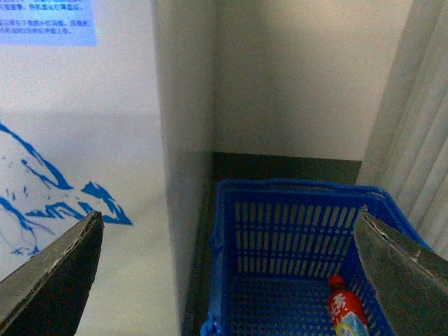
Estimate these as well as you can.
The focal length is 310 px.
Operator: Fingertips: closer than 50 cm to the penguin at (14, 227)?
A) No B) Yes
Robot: B
